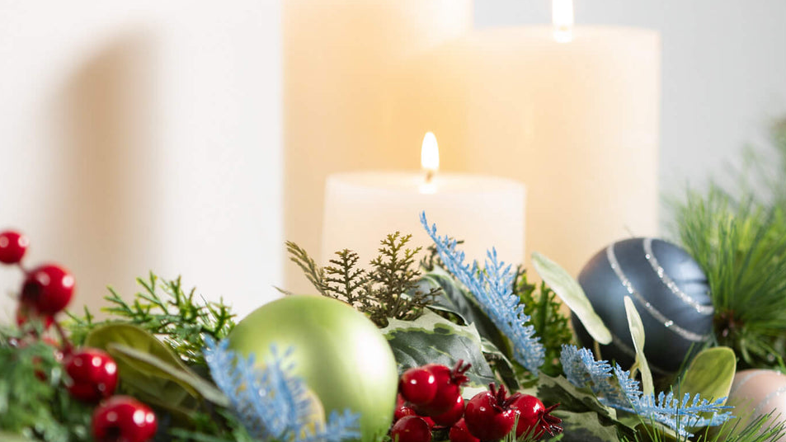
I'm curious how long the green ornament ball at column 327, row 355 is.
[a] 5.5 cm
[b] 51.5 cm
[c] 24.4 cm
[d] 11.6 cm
a
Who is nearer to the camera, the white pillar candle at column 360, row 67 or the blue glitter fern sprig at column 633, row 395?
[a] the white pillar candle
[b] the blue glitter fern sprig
b
